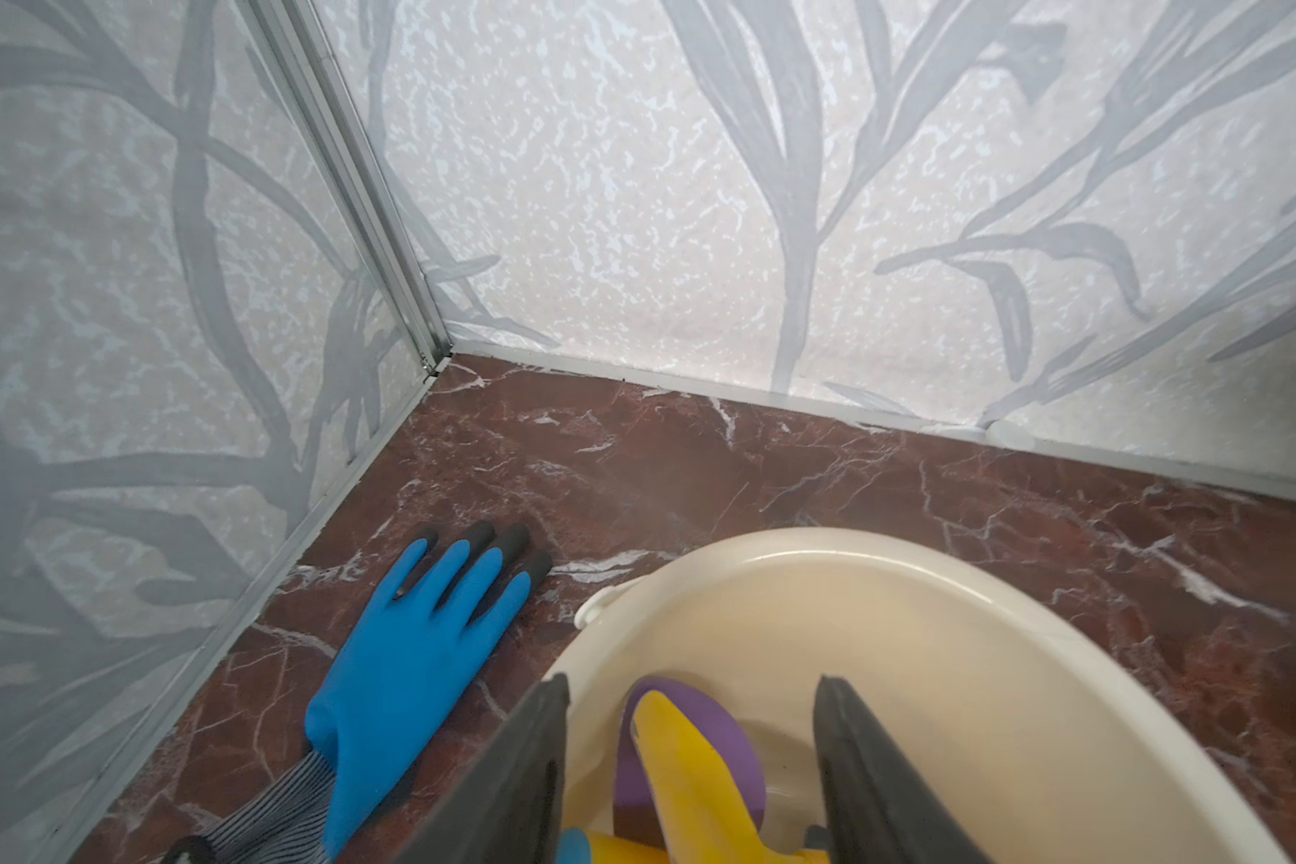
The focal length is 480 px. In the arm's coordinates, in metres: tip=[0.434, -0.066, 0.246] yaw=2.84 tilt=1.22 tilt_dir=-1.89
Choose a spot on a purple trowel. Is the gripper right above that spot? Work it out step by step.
Purple trowel: pixel (636, 814)
Spot straight below the gripper: (679, 787)
Offset right in the image ≈ -0.014 m
Offset up in the image ≈ -0.005 m
Image right, in the arm's axes = (cos(yaw), sin(yaw)) = (cos(2.84), sin(2.84)) = (-0.955, 0.297)
Image up, in the arm's axes = (-sin(yaw), cos(yaw)) = (-0.297, -0.955)
Move = offset right × image right + offset up × image up = -0.014 × (-0.955, 0.297) + (-0.005) × (-0.297, -0.955) = (0.015, 0.001) m
New position = tip + move = (0.434, -0.066) + (0.015, 0.001) = (0.449, -0.065) m
Distance to move = √(0.015² + 0.001²) = 0.015 m
Lined up (within 0.02 m)? 0.015 < 0.02, so yes
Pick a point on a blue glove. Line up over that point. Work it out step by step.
Blue glove: pixel (415, 652)
Spot straight below the gripper: (679, 787)
Offset right in the image ≈ -0.159 m
Offset up in the image ≈ 0.080 m
Image right, in the arm's axes = (cos(yaw), sin(yaw)) = (cos(2.84), sin(2.84)) = (-0.955, 0.297)
Image up, in the arm's axes = (-sin(yaw), cos(yaw)) = (-0.297, -0.955)
Move = offset right × image right + offset up × image up = -0.159 × (-0.955, 0.297) + 0.080 × (-0.297, -0.955) = (0.128, -0.124) m
New position = tip + move = (0.434, -0.066) + (0.128, -0.124) = (0.562, -0.190) m
Distance to move = √(0.128² + (-0.124)²) = 0.178 m
Lined up before the move (within 0.02 m)? 0.178 ≥ 0.02, so no
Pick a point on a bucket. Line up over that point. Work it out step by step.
Bucket: pixel (1063, 766)
Spot straight below the gripper: (679, 787)
Offset right in the image ≈ 0.132 m
Offset up in the image ≈ 0.006 m
Image right, in the arm's axes = (cos(yaw), sin(yaw)) = (cos(2.84), sin(2.84)) = (-0.955, 0.297)
Image up, in the arm's axes = (-sin(yaw), cos(yaw)) = (-0.297, -0.955)
Move = offset right × image right + offset up × image up = 0.132 × (-0.955, 0.297) + 0.006 × (-0.297, -0.955) = (-0.128, 0.033) m
New position = tip + move = (0.434, -0.066) + (-0.128, 0.033) = (0.306, -0.033) m
Distance to move = √((-0.128)² + 0.033²) = 0.132 m
Lined up before the move (within 0.02 m)? 0.132 ≥ 0.02, so no
